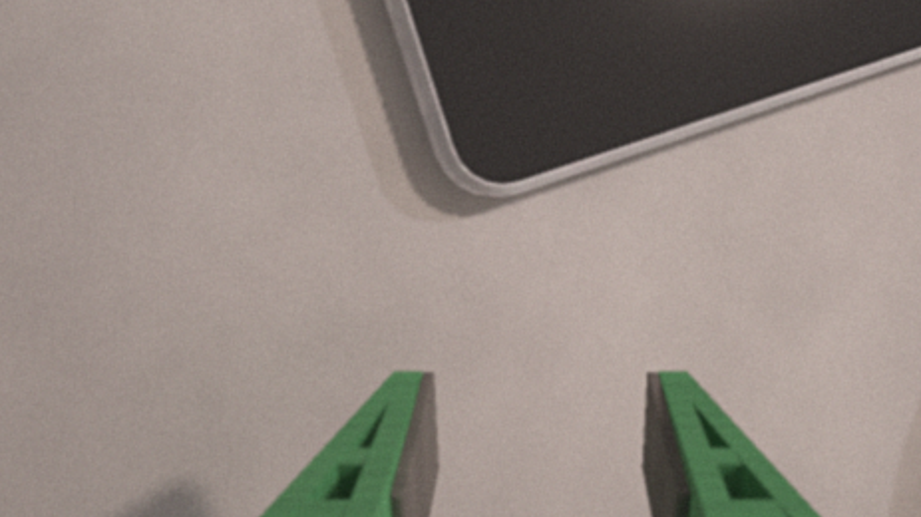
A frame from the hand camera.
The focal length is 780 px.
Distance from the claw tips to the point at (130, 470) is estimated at 6.9 cm.
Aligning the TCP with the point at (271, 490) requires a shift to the left.
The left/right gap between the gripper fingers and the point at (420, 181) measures 2.0 cm left.
